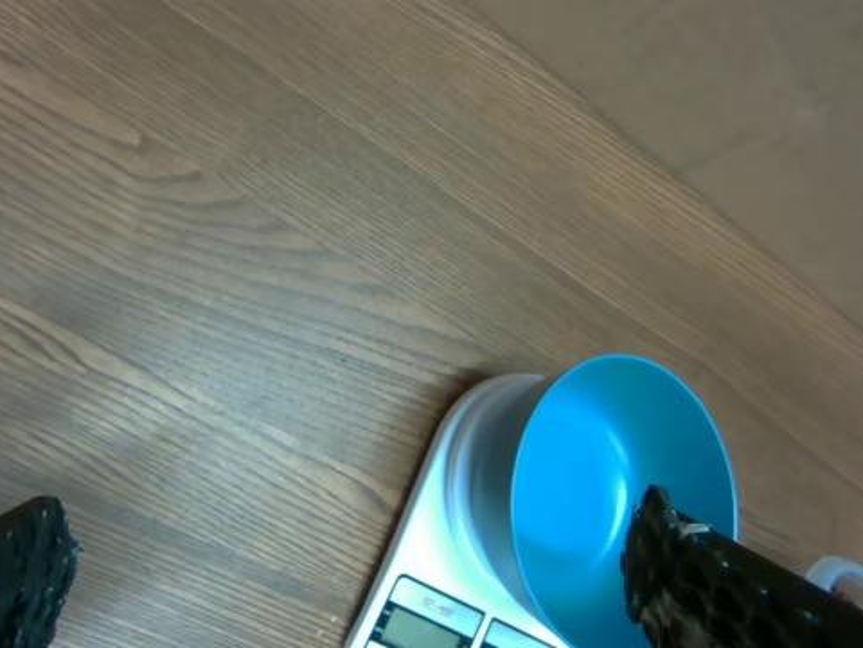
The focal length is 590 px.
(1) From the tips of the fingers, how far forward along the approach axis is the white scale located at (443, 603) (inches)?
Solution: Close to 6.9 in.
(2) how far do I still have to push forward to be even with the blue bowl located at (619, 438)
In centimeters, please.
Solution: Still 25.3 cm.
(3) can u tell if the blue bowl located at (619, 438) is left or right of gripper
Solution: Pretty sure it's right.
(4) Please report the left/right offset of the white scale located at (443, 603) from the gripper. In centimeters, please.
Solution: Looks like 5.2 cm to the right.
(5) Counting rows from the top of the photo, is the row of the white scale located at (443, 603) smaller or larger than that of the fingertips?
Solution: The row number is larger for the white scale located at (443, 603).
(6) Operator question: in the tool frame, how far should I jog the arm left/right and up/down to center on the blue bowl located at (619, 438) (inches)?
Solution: Shift 7.0 in to the right and 6.8 in down.
